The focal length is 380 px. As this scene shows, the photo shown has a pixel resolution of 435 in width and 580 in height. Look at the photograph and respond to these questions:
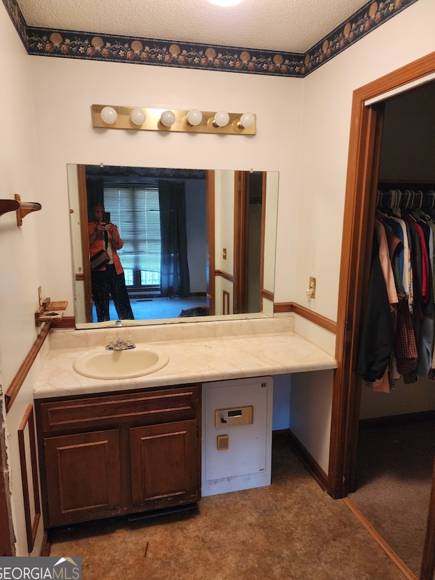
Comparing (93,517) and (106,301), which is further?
(106,301)

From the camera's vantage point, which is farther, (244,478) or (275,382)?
(275,382)

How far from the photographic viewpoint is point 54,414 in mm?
1711

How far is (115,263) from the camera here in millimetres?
2225

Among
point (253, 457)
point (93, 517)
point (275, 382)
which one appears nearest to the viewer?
point (93, 517)

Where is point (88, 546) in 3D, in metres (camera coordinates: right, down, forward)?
(-0.62, 1.22, 1.80)

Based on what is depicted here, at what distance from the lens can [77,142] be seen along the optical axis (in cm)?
205

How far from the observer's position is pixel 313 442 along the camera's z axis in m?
2.33

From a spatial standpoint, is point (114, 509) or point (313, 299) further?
point (313, 299)

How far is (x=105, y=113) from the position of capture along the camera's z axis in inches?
78.9

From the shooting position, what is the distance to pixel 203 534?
188cm

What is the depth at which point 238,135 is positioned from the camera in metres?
2.25

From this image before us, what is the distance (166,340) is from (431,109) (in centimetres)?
221

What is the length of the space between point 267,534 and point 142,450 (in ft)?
2.49

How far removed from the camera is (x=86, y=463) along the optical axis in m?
1.79

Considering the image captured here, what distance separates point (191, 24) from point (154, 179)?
79 cm

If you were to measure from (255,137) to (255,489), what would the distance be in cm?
210

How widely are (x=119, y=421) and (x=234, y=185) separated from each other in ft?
4.91

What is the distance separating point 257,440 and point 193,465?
43 cm

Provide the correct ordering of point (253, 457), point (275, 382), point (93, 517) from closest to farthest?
point (93, 517) < point (253, 457) < point (275, 382)

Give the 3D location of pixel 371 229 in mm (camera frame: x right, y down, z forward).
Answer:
(765, -303, 1874)

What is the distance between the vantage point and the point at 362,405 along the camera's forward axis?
2.80 meters

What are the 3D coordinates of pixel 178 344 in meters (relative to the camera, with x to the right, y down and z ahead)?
(-0.24, 0.33, 2.29)
